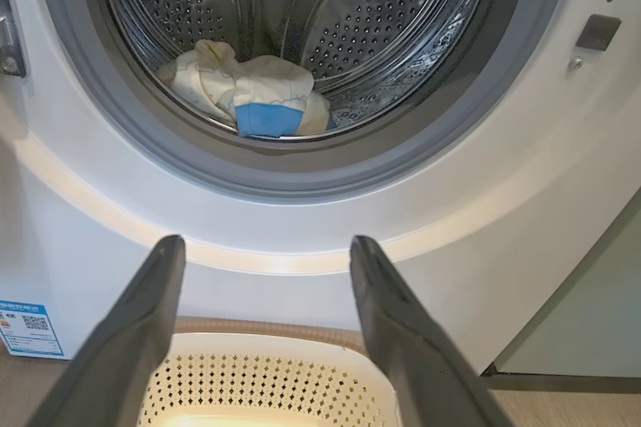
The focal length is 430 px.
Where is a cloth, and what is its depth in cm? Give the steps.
Pixel: (257, 95)
Edge pixels: (160, 68), (329, 115)
Size in pixels = √((329 − 160)² + (115 − 68)²) = 175 px
Actual size ≈ 18.6 cm
Distance from the camera = focal length × actual size / size in pixels = 430 × 18.6 / 175 = 45.7 cm
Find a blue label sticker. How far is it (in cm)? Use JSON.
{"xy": [21, 318], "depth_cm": 47.2}
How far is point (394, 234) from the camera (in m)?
0.401
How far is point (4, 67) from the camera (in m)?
0.306
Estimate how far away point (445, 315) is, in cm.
45.4
